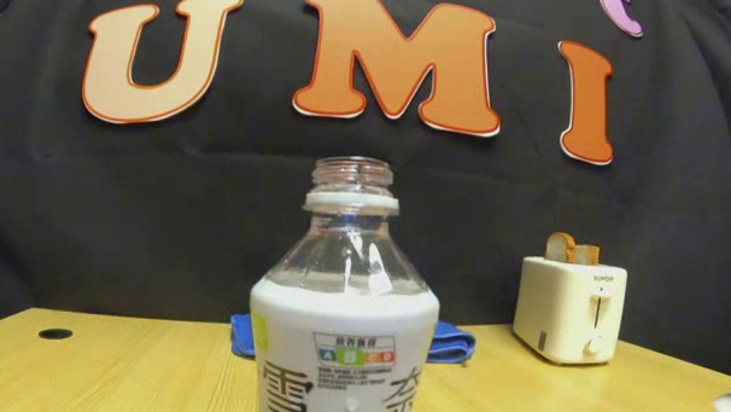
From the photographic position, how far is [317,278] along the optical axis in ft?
0.350

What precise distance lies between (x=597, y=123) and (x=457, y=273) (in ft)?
1.619

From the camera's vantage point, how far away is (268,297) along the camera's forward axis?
0.343ft

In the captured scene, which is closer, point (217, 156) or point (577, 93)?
point (217, 156)

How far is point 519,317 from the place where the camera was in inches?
25.35

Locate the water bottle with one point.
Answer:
(340,395)

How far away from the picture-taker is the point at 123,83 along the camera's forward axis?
571 millimetres

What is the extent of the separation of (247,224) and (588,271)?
0.533m

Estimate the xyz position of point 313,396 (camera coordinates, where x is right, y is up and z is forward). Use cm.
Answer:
(-1.4, -6.1, 9.6)

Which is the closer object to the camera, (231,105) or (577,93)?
(231,105)

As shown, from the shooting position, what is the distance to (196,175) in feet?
1.938

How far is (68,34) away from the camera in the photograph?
21.70 inches

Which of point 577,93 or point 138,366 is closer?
point 138,366

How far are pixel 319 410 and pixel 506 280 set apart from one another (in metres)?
0.661

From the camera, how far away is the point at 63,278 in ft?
1.697

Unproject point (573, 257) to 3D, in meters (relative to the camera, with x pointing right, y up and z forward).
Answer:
(0.351, -0.081, 0.575)

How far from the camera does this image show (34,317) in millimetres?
454

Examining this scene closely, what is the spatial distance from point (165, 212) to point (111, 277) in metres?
0.165
